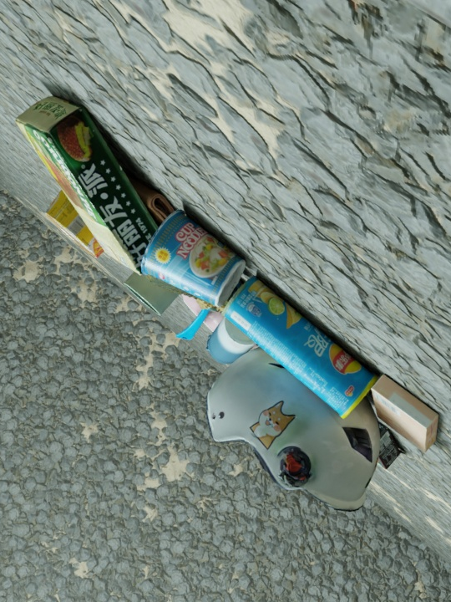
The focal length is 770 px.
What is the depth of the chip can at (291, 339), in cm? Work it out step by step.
Edge pixels: (235, 292), (362, 399)
Real span across the line of sight ~ 21.6 cm
Span in pixels = sqrt((362 - 235)**2 + (399 - 292)**2) = 166 px
Depth = focal length * real span / span in pixels = 770 * 21.6 / 166 = 100.2 cm
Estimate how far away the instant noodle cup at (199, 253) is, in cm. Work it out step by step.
Edge pixels: (152, 236), (238, 283)
Real span across the line of sight ~ 12.6 cm
Span in pixels = sqrt((238 - 152)**2 + (283 - 236)**2) = 98 px
Depth = focal length * real span / span in pixels = 770 * 12.6 / 98 = 99.0 cm
